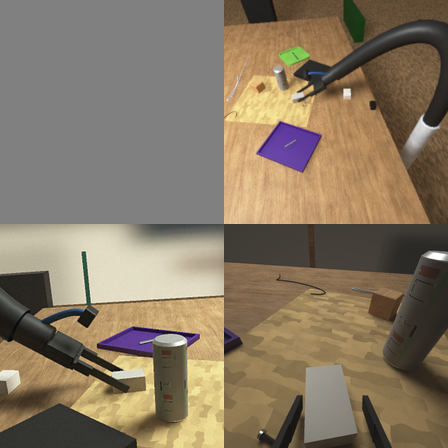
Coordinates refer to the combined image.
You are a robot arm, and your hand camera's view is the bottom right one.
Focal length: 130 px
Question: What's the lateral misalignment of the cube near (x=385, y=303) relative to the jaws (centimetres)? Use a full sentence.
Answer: The off-center distance of the cube near (x=385, y=303) from the gripper centerline is 10.8 cm to the right.

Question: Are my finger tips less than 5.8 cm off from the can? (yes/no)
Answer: No.

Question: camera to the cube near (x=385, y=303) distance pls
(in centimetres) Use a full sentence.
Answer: Relative to the camera, the cube near (x=385, y=303) sits at a depth of 26.1 cm.

